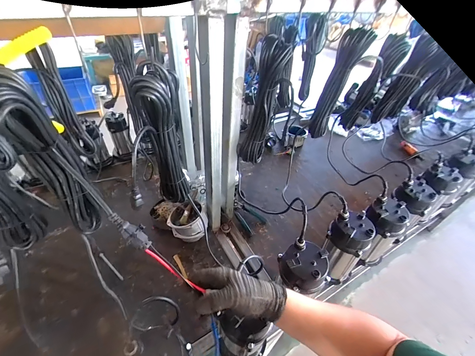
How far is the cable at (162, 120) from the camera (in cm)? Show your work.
Edge pixels: (152, 61), (168, 200)
Physical span ~ 30.9 cm
Apparent span = sqrt((168 - 152)**2 + (200 - 61)**2) = 140 px
Focal length ~ 230 px
Depth = focal length * physical span / apparent span = 230 * 30.9 / 140 = 50.8 cm
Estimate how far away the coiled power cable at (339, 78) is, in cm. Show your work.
Edge pixels: (371, 28), (311, 138)
Physical span ~ 40.2 cm
Apparent span = sqrt((371 - 311)**2 + (138 - 28)**2) = 125 px
Depth = focal length * physical span / apparent span = 230 * 40.2 / 125 = 74.0 cm
